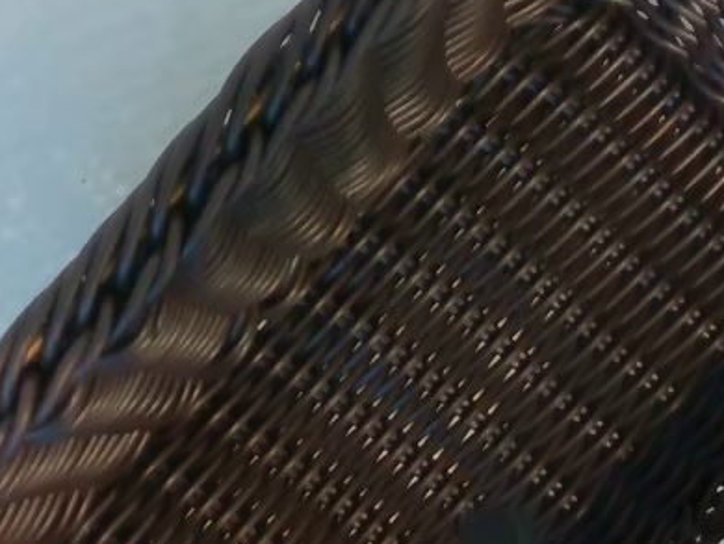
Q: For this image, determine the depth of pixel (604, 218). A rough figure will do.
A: It's about 28 centimetres away.
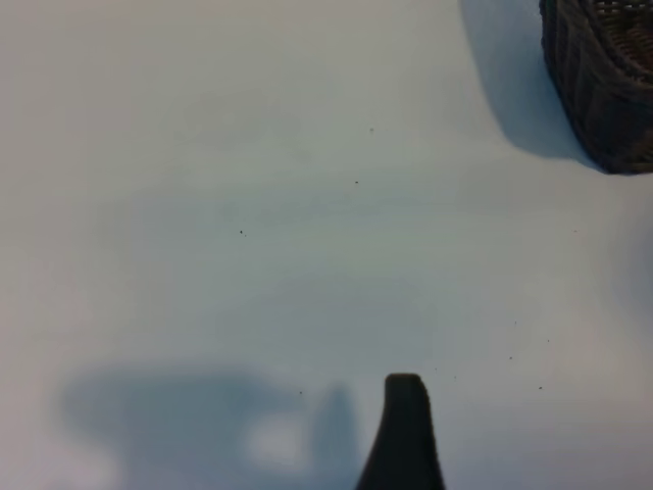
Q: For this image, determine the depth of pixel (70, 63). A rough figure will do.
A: It's about 42 centimetres away.
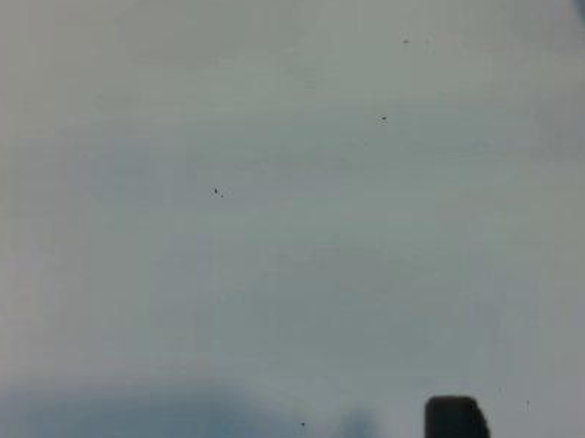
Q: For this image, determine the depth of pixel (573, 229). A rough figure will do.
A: It's about 33 centimetres away.
